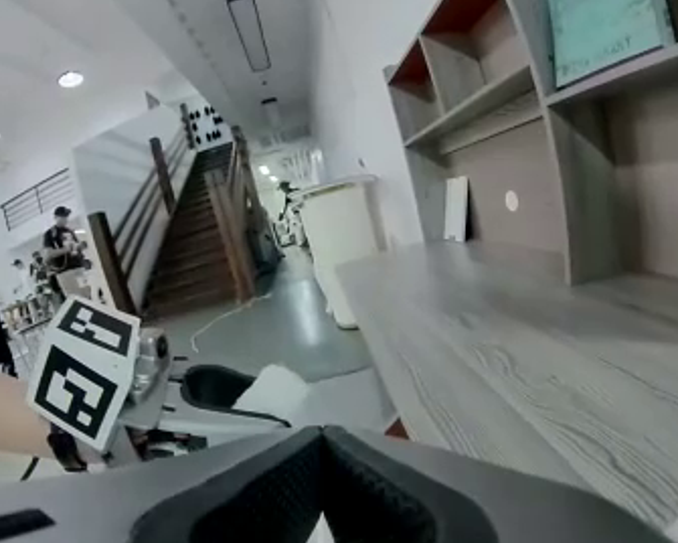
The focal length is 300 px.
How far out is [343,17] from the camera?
150.8 centimetres

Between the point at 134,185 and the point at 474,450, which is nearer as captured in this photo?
the point at 474,450

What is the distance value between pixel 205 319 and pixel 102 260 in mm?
1362

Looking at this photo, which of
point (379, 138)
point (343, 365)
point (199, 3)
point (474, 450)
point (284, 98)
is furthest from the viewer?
point (284, 98)

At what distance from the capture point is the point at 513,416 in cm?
22.0

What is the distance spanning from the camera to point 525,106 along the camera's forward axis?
0.531 meters

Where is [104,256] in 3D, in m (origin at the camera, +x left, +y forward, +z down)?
(2.481, 2.739, -0.163)

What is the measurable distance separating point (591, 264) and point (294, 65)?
411.1 centimetres

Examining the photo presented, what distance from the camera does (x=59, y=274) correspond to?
3049 millimetres

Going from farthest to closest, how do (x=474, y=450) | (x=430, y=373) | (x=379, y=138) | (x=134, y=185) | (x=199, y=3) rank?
(x=134, y=185) > (x=199, y=3) > (x=379, y=138) > (x=430, y=373) > (x=474, y=450)

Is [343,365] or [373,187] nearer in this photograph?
[343,365]

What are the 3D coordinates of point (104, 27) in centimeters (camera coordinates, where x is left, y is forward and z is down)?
(289.1, 259.1, -307.4)

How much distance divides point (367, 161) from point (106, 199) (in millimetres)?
3050

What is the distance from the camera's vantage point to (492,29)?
0.537m

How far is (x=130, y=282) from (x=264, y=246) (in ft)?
6.273

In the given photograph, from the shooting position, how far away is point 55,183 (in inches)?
195.08

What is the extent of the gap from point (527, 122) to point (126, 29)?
477.9cm

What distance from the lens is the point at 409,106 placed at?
0.930 m

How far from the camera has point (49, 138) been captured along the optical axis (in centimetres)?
412.7

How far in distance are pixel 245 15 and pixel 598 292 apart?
2668 millimetres

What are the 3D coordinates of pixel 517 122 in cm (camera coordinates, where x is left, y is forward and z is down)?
(-38.8, 57.8, -32.1)

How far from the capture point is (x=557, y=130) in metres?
0.367

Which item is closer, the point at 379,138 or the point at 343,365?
the point at 343,365
